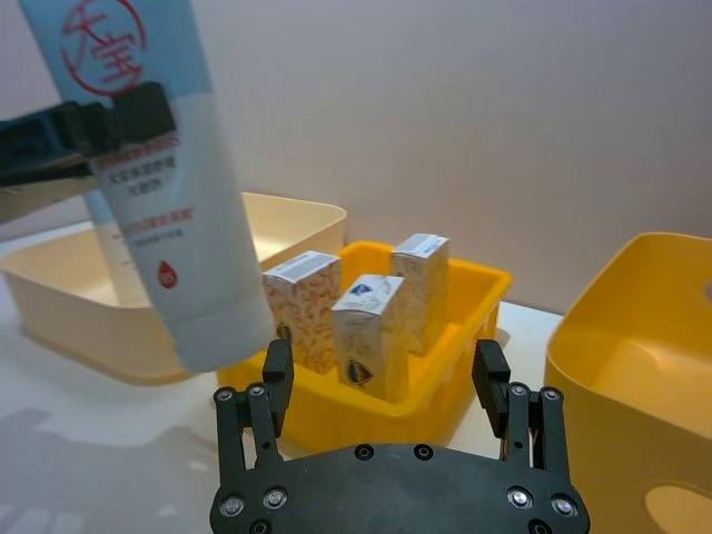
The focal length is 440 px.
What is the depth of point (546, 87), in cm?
43.1
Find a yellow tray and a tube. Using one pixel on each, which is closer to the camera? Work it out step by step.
Yellow tray: at (329, 416), depth ≈ 27.2 cm
Tube: at (171, 191), depth ≈ 17.7 cm
Comparison: 17.7 < 27.2
Closer to the camera: tube
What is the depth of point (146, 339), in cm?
35.1
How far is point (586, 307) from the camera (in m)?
0.290
